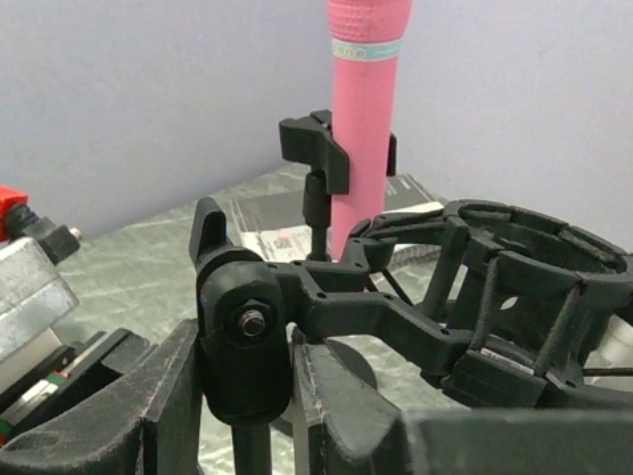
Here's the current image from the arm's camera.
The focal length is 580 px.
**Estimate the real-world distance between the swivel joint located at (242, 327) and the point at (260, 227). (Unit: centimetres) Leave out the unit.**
58.6

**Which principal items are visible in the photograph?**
A pink microphone in a black clip, a black shock mount with a pivoting joint, some printed material and dark gripper fingers are visible.

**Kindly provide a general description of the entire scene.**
A pink microphone is held upright in a black clip on a pale, patterned surface, with plain light-coloured walls behind it. In the foreground, a black shock mount extends to the right from a bolted joint located between the dark gripper fingers. Printed material lies on the surface, and part of a metallic device with a red component is visible at the left edge.

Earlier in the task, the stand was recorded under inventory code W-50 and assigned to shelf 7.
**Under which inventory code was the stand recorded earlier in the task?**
The stand was recorded under inventory code W-50.

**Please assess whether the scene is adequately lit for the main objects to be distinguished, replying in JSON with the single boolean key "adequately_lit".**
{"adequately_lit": true}

